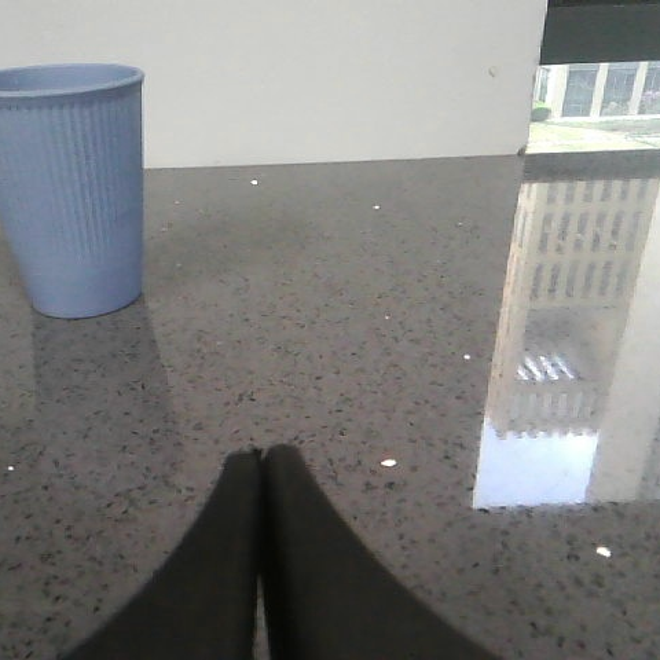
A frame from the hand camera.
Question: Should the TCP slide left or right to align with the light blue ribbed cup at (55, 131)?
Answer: I'd say left.

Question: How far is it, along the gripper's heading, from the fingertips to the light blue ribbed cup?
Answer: Roughly 18.1 centimeters ahead of the tips.

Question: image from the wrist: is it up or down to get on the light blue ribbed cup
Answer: Shift up.

